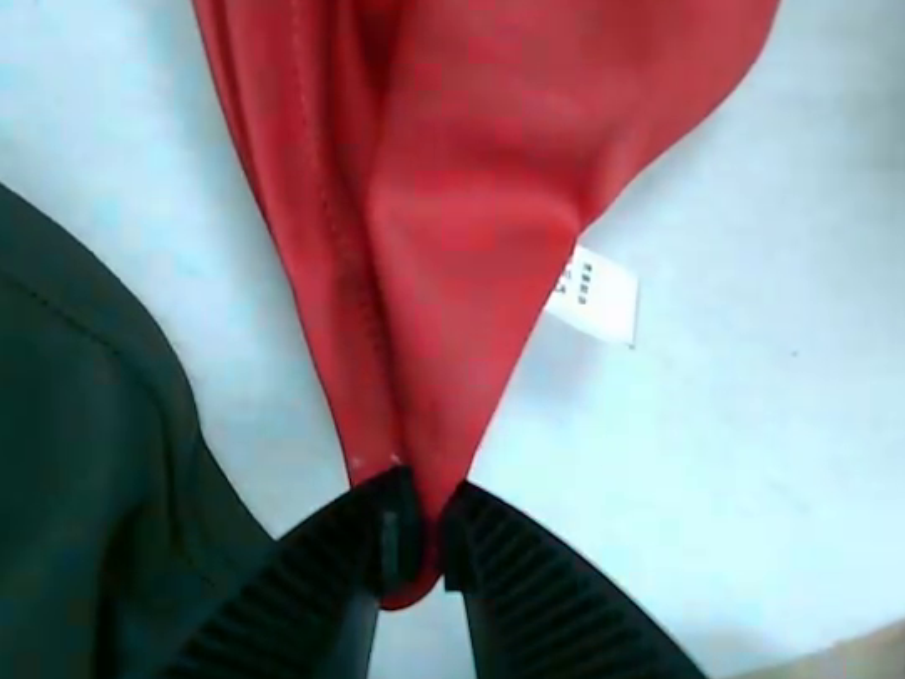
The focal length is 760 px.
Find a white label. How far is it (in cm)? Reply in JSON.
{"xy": [594, 295], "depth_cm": 14.1}
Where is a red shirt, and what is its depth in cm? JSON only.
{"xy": [470, 169], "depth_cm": 12.4}
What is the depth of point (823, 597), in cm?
16.2
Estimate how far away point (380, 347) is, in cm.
13.5
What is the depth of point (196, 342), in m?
0.15
